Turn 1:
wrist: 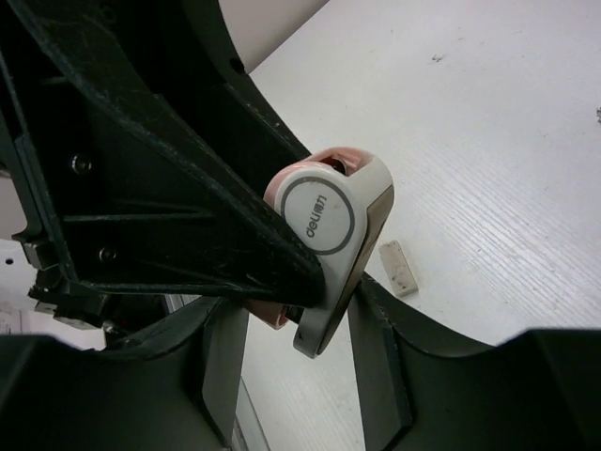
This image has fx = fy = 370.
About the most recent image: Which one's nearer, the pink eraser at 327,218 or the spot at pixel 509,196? The pink eraser at 327,218
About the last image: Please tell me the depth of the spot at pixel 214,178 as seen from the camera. 94 millimeters
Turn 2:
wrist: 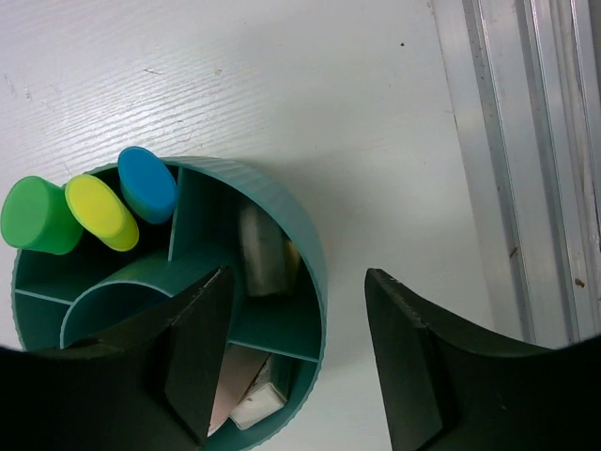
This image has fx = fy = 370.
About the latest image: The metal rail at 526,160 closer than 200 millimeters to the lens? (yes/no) No
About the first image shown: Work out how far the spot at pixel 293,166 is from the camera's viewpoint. 90 millimeters
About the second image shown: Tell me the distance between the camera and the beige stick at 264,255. 194 millimeters
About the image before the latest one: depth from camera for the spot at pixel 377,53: 522 millimeters
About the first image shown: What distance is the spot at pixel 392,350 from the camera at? 76 millimeters
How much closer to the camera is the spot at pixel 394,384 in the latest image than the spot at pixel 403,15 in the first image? 428 millimeters
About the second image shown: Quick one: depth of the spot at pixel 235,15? 225 millimeters
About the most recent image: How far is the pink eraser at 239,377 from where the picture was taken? 183 millimeters
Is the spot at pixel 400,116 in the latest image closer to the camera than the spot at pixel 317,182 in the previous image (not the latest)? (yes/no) No
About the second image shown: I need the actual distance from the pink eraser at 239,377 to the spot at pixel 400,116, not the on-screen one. 176 millimeters
